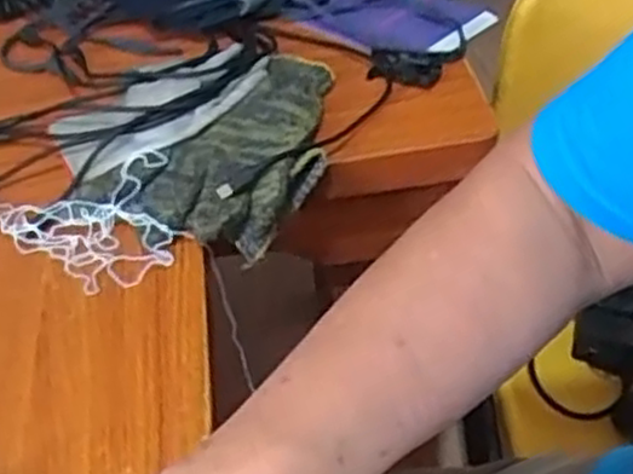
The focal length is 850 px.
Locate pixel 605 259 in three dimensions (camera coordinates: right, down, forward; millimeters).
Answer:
(125, 9, 378)

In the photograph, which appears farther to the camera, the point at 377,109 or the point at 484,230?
the point at 377,109

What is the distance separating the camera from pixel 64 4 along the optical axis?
0.71 m

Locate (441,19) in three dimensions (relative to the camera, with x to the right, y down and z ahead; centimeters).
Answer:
(9.7, -17.0, 66.2)

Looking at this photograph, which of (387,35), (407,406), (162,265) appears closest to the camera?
(407,406)

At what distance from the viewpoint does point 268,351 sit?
0.94m

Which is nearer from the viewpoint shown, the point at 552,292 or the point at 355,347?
the point at 355,347

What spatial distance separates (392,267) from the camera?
0.36 m

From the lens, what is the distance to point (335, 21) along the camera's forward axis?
0.68 meters

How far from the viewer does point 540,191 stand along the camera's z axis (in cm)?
36.2

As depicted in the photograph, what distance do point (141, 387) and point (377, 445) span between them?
0.508 feet

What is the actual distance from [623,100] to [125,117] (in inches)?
13.41

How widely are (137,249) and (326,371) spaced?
8.11 inches

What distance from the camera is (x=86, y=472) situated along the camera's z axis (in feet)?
1.28

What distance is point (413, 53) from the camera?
24.49 inches

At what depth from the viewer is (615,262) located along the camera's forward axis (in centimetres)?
37.9

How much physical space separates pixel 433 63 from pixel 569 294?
288 millimetres

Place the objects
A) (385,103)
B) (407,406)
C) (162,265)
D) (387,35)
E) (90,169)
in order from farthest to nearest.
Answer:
(387,35) > (385,103) > (90,169) > (162,265) > (407,406)

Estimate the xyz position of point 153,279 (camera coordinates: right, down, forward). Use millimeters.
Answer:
(-92, 24, 478)

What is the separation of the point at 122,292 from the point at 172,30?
11.02 inches

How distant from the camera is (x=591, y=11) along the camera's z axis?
712 mm

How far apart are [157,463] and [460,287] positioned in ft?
0.53

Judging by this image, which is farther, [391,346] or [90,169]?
[90,169]
